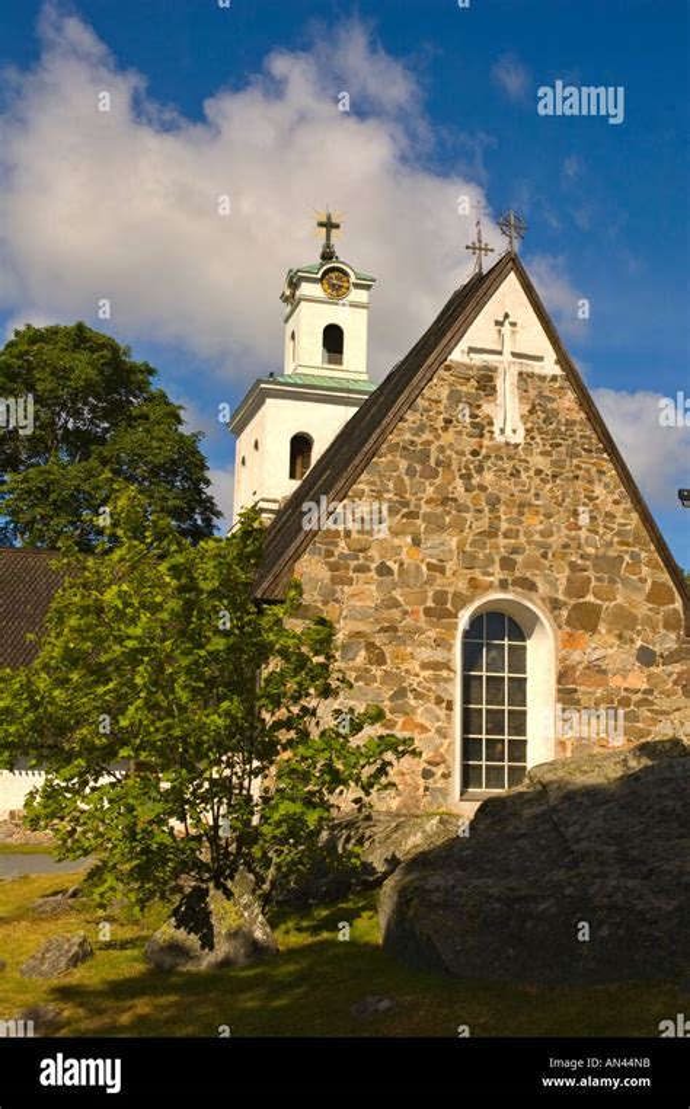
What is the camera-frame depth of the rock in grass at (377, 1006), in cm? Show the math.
Edges: (352, 1010), (396, 1002)
Real span across the view ~ 35.2 cm
Span in the image = sqrt((396 - 352)**2 + (1010 - 1002)**2) = 45 px
Focal length ~ 1150 px
Depth = focal length * real span / span in the image = 1150 * 35.2 / 45 = 899.6 cm
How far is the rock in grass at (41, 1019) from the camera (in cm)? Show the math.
Edges: (20, 1018), (63, 1018)
Real span across the view ~ 35.2 cm
Span in the image = 63 - 20 = 43 px
Depth = focal length * real span / span in the image = 1150 * 35.2 / 43 = 941.4 cm
